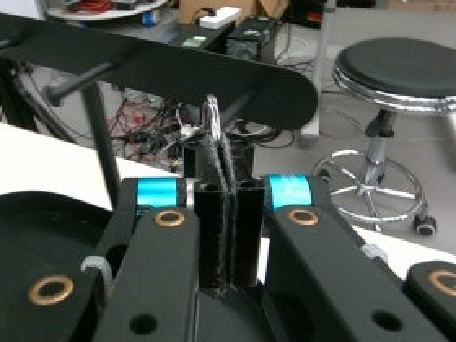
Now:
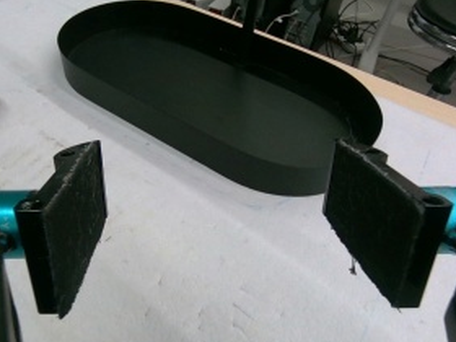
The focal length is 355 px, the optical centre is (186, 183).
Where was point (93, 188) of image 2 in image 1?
out of view
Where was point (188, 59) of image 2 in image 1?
[68, 256]
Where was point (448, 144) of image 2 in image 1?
hidden
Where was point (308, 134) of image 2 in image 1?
out of view
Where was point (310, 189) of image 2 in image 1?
out of view
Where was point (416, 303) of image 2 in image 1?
on the gripper
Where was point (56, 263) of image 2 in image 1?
on the gripper
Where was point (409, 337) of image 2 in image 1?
out of view
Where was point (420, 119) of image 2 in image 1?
hidden
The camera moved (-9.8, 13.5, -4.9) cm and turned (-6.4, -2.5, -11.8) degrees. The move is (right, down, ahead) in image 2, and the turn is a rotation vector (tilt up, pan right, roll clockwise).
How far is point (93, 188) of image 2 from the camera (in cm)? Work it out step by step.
Match in image 1: out of view, so can't triangulate
Depth by eye ≈ 10.4 cm
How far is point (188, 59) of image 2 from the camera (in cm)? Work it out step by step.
Match in image 1: (68, 256)
Lens distortion: small
Without the rotation = (68, 256) rotated by (6.4, 2.5, 11.8) degrees = (78, 192)
Parallax in y = 192 - 59 = 133 px
Pixels from centre = 192 - 183 = 9 px
Depth = (focal length · move down - pixels from centre · move ahead) / parallax = (355 · 13.5 - 9 · (-4.9)) / 133 = (4792.5 - (-44.1)) / 133 = 4836.6 / 133 = 36.4 cm
